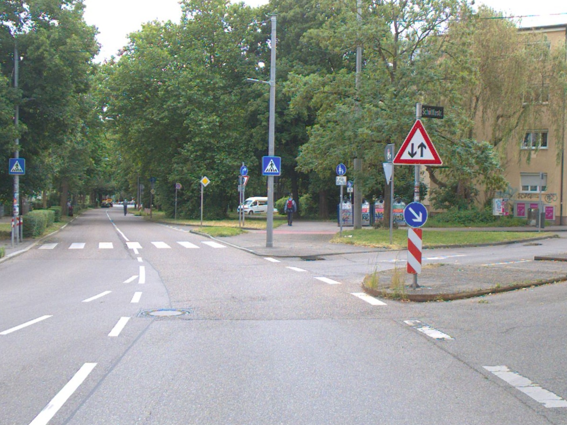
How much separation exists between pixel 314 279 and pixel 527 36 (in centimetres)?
3393

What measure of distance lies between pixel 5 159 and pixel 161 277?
48.8ft

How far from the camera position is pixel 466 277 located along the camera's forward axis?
14873mm

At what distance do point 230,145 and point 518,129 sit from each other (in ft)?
84.9

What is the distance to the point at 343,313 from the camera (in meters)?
10.9

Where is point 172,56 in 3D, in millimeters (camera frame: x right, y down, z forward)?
(-9380, -12536, 64099)

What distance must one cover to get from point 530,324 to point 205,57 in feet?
177

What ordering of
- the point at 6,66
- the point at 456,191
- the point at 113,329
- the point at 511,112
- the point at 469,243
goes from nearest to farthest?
the point at 113,329, the point at 469,243, the point at 6,66, the point at 511,112, the point at 456,191

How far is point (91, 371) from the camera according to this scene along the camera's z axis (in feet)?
23.4

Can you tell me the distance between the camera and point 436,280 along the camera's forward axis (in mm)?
14471

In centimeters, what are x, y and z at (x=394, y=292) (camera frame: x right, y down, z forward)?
(184, 126, 1259)

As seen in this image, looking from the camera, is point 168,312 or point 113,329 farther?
point 168,312

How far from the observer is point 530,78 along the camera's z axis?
46.8 m

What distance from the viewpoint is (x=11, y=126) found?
94.3ft

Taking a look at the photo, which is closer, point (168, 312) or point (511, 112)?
point (168, 312)

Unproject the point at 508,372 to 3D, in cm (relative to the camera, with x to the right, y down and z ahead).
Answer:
(207, 140, 699)

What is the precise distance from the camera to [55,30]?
2938 cm

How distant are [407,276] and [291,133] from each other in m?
43.5

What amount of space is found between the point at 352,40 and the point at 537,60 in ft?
60.8

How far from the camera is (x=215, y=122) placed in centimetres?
5929

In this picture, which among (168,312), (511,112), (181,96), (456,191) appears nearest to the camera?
(168,312)

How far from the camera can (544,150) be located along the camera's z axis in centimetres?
5193

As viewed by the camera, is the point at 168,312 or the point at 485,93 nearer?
the point at 168,312
